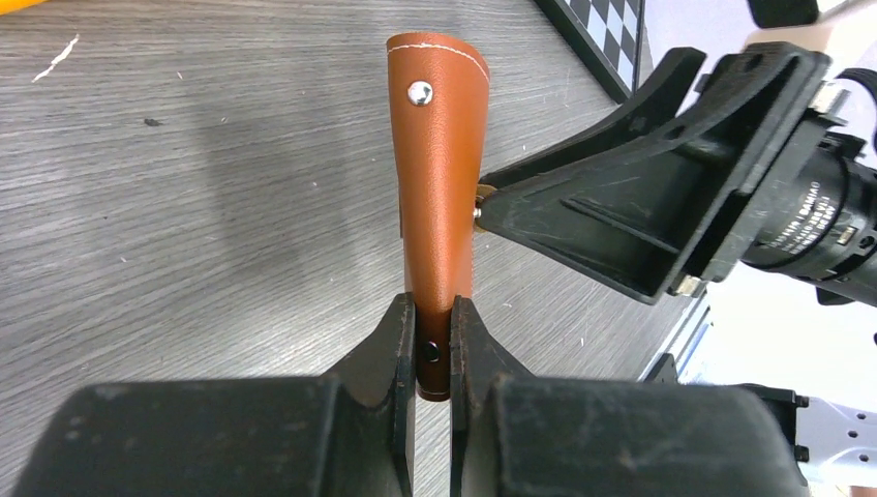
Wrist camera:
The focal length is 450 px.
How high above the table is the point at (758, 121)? The point at (758, 121) is 18.9cm above the table.
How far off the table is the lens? The lens's height over the table is 21.8cm.
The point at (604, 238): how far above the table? Measured up from the table, the point at (604, 238) is at 13.4cm.
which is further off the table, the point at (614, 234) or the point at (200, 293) The one that's higher is the point at (614, 234).
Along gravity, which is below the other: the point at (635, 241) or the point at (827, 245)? Of the point at (635, 241) and the point at (827, 245), the point at (635, 241) is lower.
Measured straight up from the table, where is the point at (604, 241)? The point at (604, 241) is 13.4cm above the table.
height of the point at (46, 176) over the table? Measured up from the table, the point at (46, 176) is at 0.0cm.
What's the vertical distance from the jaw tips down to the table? The tool tip's height over the table is 10.7cm.
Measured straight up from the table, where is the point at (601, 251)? The point at (601, 251) is 13.2cm above the table.
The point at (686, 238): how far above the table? Measured up from the table, the point at (686, 238) is at 16.3cm.
